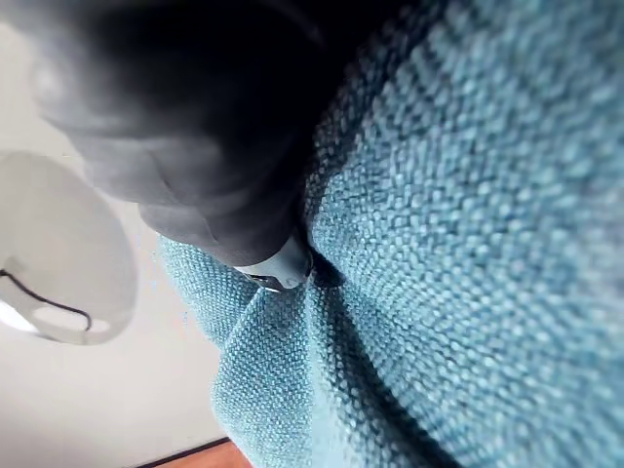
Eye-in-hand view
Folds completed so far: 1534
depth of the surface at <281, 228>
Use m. 0.074 m
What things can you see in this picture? I can see a blue woven fabric, a dark gripper finger with a pale tip, a pale surface with a round grey shape and a dark curved line, and a bit of reddish-brown at the bottom.
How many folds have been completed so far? 1534 folds have been completed so far.
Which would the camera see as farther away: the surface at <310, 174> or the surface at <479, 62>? The surface at <310, 174>
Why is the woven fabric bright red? It isn't red; it's blue.
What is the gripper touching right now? It is pinching a piece of woven fabric.
